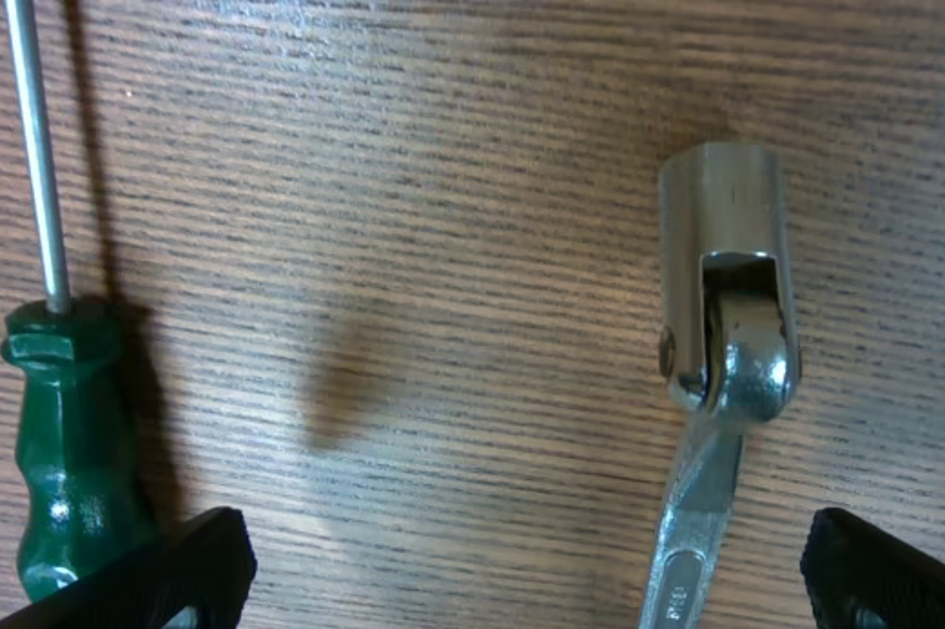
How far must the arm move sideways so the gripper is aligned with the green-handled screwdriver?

Estimate: 7.8 cm left.

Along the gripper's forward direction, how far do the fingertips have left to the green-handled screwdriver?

0.6 cm.

